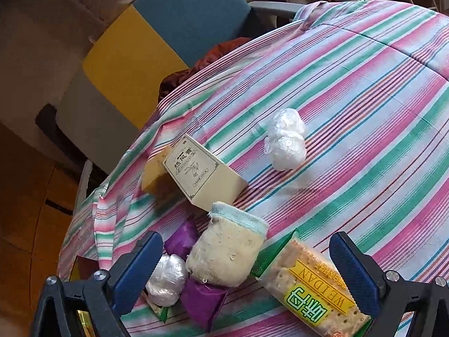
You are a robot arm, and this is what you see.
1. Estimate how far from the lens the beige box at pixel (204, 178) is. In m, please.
0.19 meters
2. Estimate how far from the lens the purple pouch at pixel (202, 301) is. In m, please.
0.15 meters
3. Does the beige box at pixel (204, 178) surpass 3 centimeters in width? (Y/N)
Y
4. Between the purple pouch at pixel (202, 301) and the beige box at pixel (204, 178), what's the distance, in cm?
12 centimeters
